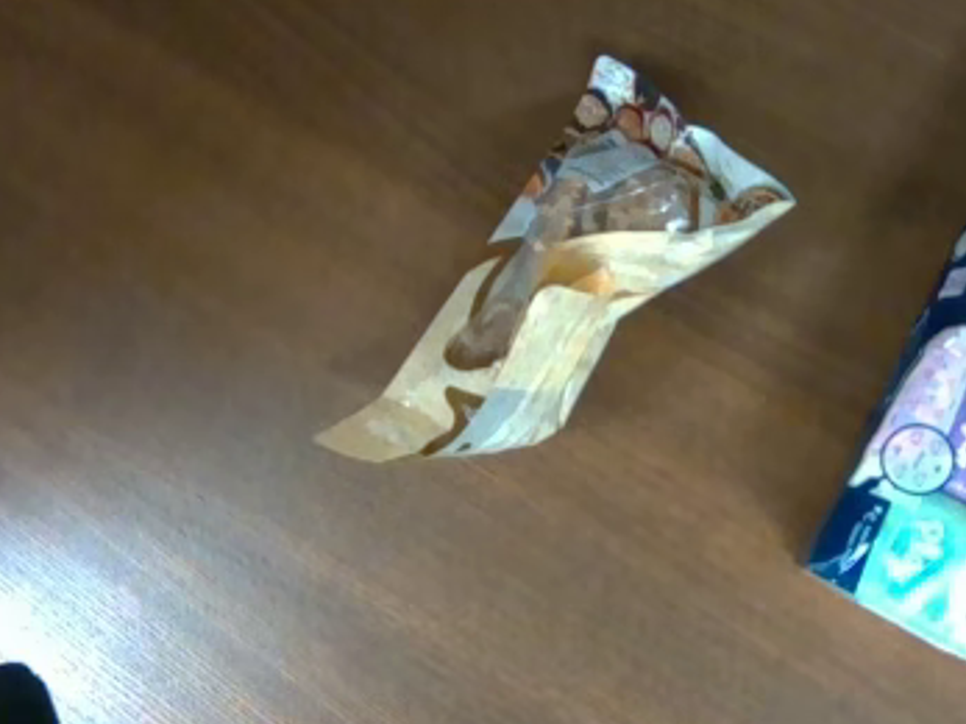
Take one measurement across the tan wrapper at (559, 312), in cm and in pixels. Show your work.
Physical span ≈ 16.8 cm
Edge pixels: (454, 455), (697, 129)
Span in the image = sqrt((697 - 454)^2 + (455 - 129)^2) = 407 px
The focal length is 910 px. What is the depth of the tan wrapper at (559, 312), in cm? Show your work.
Distance from the camera = focal length * physical span / span in the image = 910 * 16.8 / 407 = 37.6 cm
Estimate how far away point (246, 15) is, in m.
0.460
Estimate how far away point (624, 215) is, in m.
0.362
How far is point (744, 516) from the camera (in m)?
0.407
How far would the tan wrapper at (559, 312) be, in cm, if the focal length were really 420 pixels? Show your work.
Distance from the camera = focal length * physical span / span in the image = 420 * 16.8 / 407 = 17.3 cm
